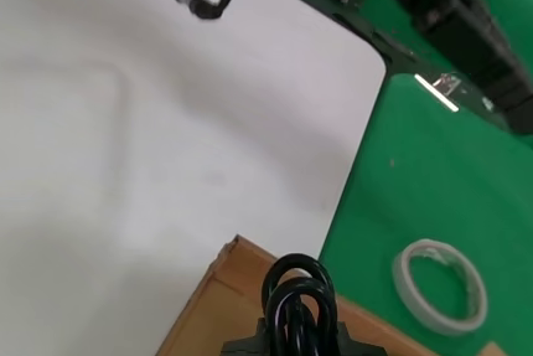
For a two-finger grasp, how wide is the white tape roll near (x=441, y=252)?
Roughly 92 mm
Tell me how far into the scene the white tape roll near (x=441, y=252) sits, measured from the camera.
Roughly 476 mm
